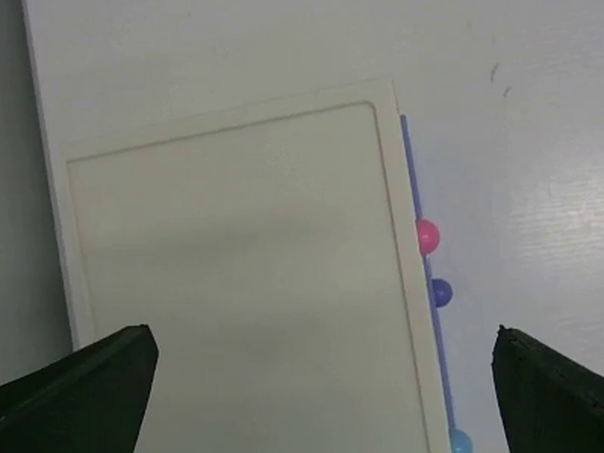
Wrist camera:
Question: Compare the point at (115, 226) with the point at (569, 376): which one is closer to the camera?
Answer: The point at (569, 376).

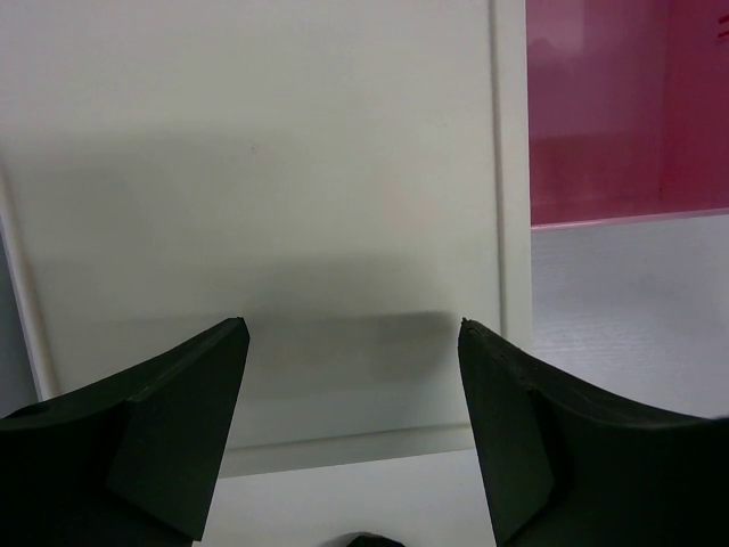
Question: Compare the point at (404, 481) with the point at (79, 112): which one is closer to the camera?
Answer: The point at (79, 112).

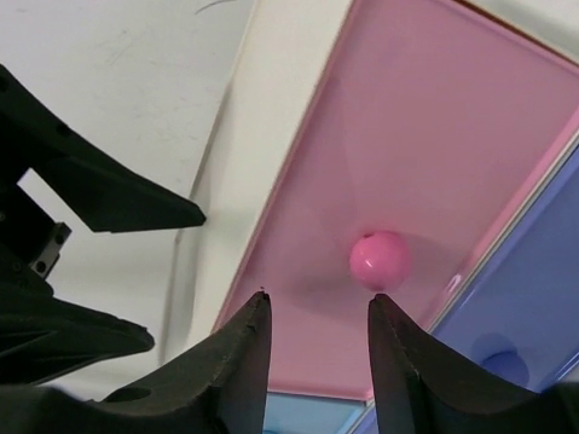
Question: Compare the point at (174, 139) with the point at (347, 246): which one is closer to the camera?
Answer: The point at (347, 246).

